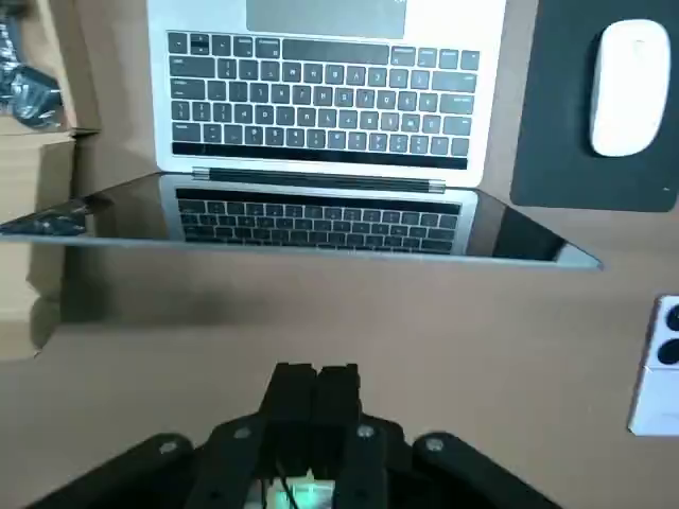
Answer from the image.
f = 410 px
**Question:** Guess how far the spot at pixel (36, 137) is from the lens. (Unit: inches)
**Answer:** It's roughly 13.4 in from the lens.

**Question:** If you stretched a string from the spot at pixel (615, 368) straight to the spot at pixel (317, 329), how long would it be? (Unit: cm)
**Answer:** 32.9 cm or so.

